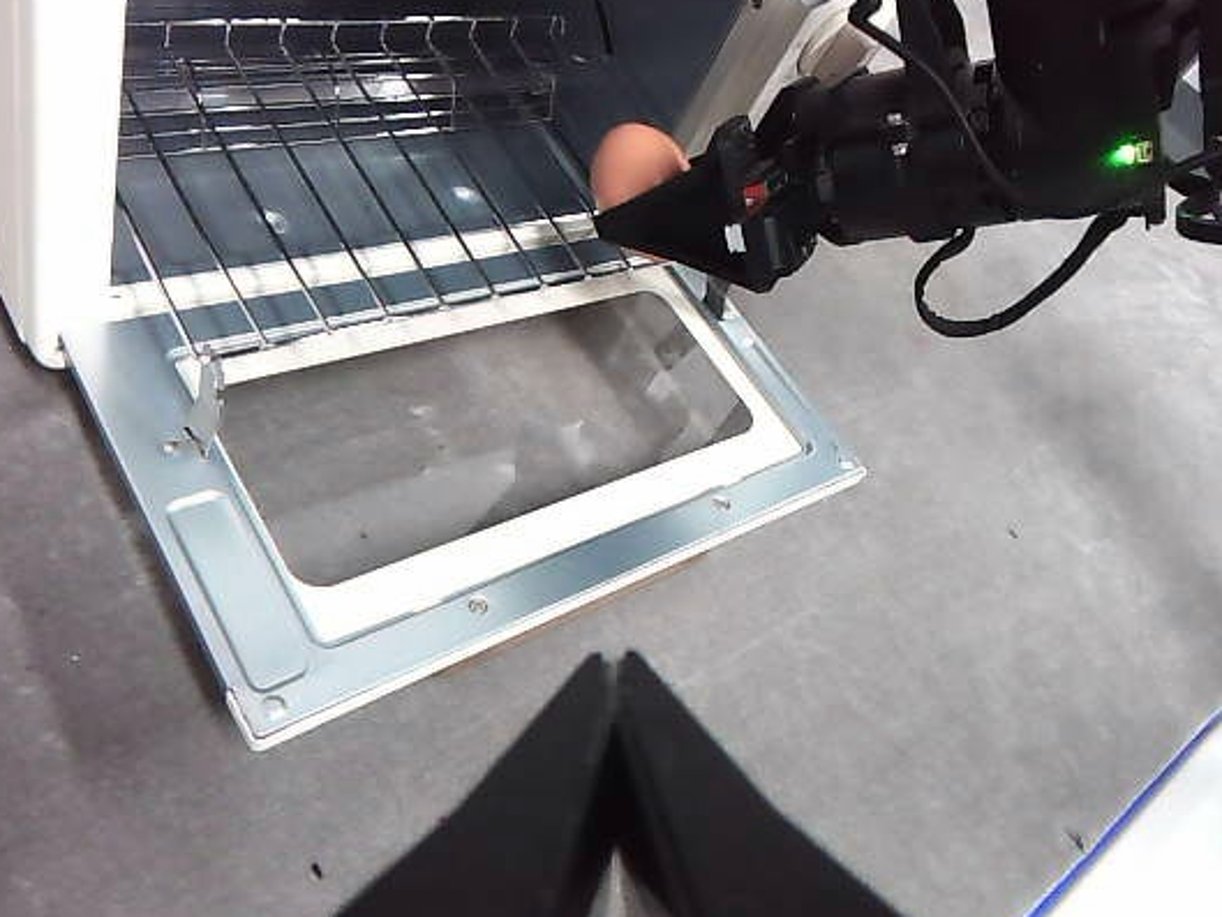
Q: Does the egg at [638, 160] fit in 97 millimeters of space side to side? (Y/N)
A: Y
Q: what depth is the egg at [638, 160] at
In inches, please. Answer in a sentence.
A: The distance between the lens and the egg at [638, 160] is 17.7 inches.
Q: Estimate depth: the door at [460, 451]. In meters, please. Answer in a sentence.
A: Seen from the camera, the door at [460, 451] lies at a depth of 0.453 meters.
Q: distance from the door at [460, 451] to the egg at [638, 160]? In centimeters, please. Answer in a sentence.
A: The distance from the door at [460, 451] to the egg at [638, 160] is 14.7 centimeters.
